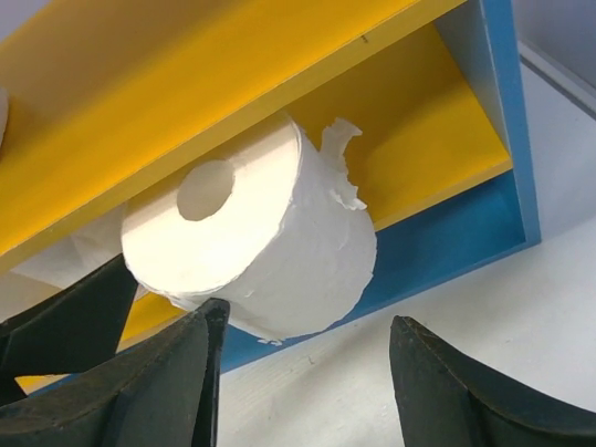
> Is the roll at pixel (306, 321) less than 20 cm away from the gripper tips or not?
Yes.
